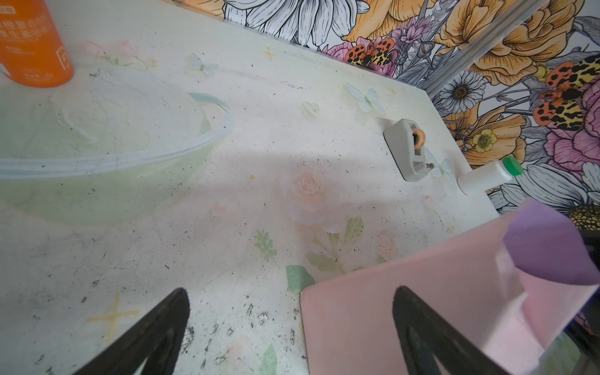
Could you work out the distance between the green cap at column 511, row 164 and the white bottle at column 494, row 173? about 3.1 centimetres
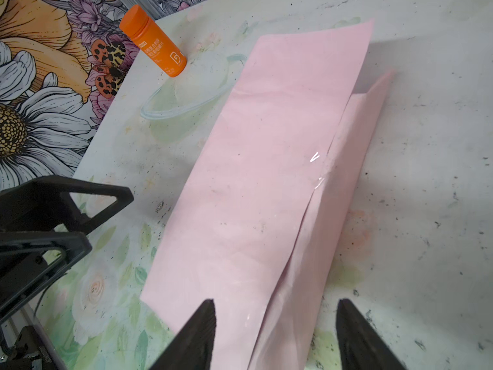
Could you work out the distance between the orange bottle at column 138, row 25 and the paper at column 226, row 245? about 42.4 centimetres
